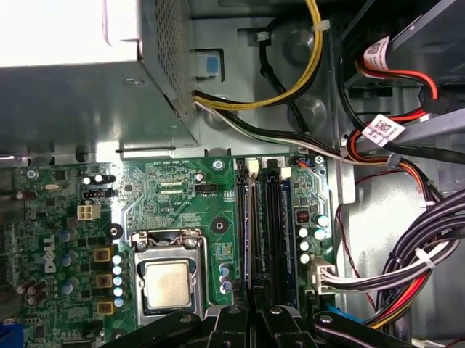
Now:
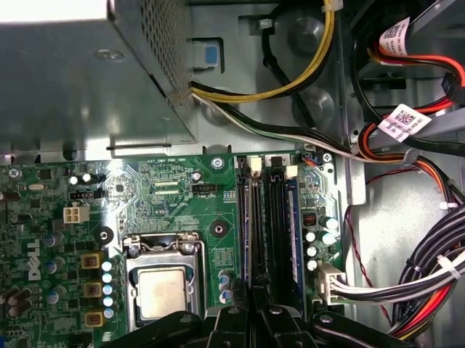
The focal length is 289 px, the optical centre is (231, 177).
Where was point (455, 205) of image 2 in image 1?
[433, 203]
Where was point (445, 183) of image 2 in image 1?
[424, 183]
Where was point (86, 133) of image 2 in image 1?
[97, 137]
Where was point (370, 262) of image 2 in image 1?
[359, 257]
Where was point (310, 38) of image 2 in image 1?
[304, 48]
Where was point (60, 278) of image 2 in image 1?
[74, 271]
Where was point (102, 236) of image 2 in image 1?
[112, 232]
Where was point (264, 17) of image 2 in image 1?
[261, 29]
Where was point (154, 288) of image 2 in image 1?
[160, 279]
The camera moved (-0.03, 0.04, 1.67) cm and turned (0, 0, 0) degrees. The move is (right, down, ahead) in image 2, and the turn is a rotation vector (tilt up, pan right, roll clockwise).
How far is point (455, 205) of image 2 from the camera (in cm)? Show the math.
Match in image 1: (433, 203)
Lens distortion: small
With the camera's turn undone = (433, 203) rotated by (0, 0, 0) degrees = (433, 203)
Disparity in x = 433 - 455 = -22 px
Pixels from centre = 433 - 231 = 202 px
Depth = (focal length * move right - pixels from centre * move ahead) / disparity = (289 * (-0.03) - 202 * 1.67) / (-22) = (-8.67 - 337.34) / (-22) = -346.01 / (-22) = 15.7 cm
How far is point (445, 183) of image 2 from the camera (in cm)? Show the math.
Match in image 1: (424, 183)
Lens distortion: small
With the camera's turn undone = (424, 183) rotated by (0, 0, 0) degrees = (424, 183)
Disparity in x = 424 - 445 = -21 px
Pixels from centre = 424 - 231 = 193 px
Depth = (focal length * move right - pixels from centre * move ahead) / disparity = (289 * (-0.03) - 193 * 1.67) / (-21) = (-8.67 - 322.31) / (-21) = -330.98 / (-21) = 15.8 cm
